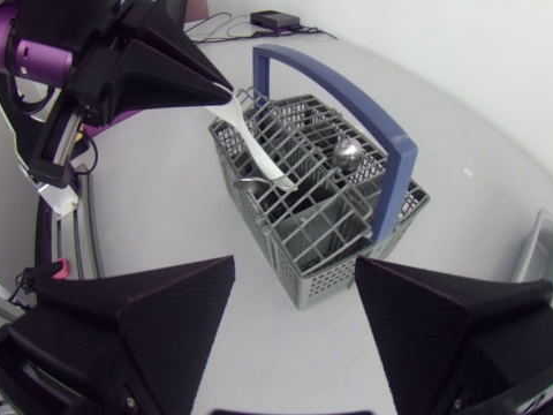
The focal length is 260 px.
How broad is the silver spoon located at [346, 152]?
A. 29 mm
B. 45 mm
A. 29 mm
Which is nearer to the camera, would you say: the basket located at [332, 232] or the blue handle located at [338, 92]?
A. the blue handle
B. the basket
A. the blue handle
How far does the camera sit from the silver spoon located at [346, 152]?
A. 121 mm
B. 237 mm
B. 237 mm
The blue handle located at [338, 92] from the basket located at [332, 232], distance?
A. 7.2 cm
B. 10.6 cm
B. 10.6 cm
